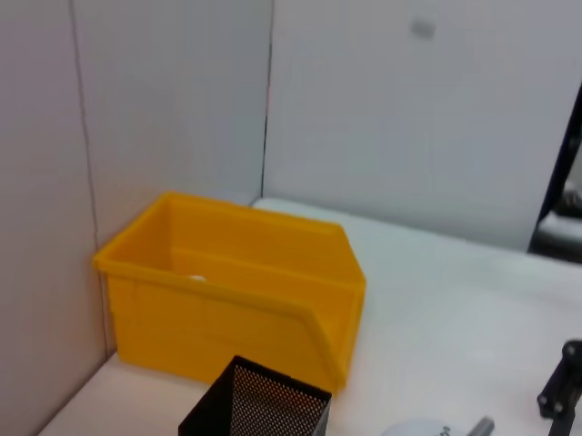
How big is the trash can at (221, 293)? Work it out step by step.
True size ≈ 24.3 cm
Opposite edges: (94, 268), (359, 320)
Apparent size = √((359 − 94)² + (320 − 268)²) = 270 px
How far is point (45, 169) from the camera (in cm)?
38.6
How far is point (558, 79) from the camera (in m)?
0.701
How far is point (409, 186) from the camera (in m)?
0.806
